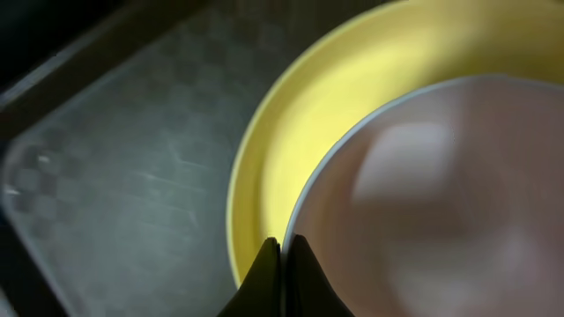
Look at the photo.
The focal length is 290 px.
Next, the distance between the spot at [125, 172] and the spot at [535, 132].
a. 12.7 cm b. 8.6 cm c. 18.8 cm
Answer:
c
Given the spot at [157, 125] and the spot at [257, 117], return the one closer to the camera.
a. the spot at [157, 125] b. the spot at [257, 117]
Answer:
b
Which one is deeper in the image, the spot at [125, 172] or the spot at [535, 132]?
a. the spot at [125, 172] b. the spot at [535, 132]
Answer:
a
Please report the distance between the lens and the spot at [514, 272].
a. 24.6 cm b. 12.4 cm
Answer:
b
What's the distance from my viewpoint to the spot at [531, 63]?
a. 12.2 cm b. 6.9 cm c. 3.9 cm d. 21.4 cm
Answer:
a
Is the spot at [247, 101] more distant from the camera than 30 cm?
a. Yes b. No
Answer:
b
So how far is the spot at [157, 125] from the spot at [257, 117]?
a. 5.9 cm b. 12.7 cm
Answer:
a
